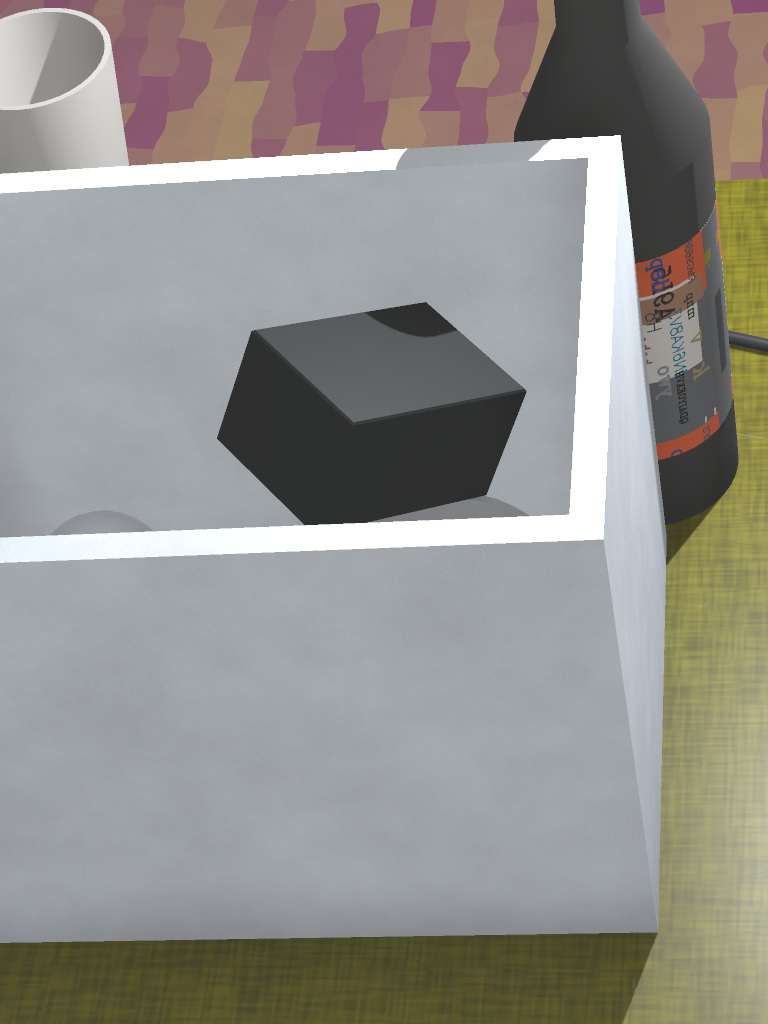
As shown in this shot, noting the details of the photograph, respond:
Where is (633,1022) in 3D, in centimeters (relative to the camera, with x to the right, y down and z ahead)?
(9.1, 18.7, 105.0)

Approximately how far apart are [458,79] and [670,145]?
1.747 meters

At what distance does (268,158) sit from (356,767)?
232mm

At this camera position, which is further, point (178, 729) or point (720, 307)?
point (720, 307)

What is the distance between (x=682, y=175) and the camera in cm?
108.7

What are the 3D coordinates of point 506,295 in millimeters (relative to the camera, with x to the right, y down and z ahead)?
(47, -83, 1100)

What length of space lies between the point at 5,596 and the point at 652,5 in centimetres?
198.8

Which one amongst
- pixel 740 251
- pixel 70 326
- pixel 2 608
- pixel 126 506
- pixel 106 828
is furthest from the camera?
pixel 740 251

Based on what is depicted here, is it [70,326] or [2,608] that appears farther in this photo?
[70,326]

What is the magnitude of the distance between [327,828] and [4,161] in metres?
0.424

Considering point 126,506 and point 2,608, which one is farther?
point 126,506

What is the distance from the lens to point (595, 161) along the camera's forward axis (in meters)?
1.044

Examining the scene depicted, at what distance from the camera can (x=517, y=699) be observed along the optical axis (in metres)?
0.980

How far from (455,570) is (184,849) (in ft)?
0.631

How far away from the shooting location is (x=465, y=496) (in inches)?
41.74

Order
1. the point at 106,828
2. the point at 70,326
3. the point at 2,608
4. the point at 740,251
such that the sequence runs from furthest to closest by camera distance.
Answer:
the point at 740,251
the point at 70,326
the point at 106,828
the point at 2,608

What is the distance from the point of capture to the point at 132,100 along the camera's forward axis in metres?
2.858

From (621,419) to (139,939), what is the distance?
0.936 feet

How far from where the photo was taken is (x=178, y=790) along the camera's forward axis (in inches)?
40.74

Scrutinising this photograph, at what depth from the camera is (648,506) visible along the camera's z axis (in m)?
1.115

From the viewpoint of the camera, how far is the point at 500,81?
2.792m

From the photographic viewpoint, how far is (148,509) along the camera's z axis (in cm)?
120.7

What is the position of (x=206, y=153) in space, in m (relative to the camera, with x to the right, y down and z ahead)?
(-0.172, -0.348, 2.784)
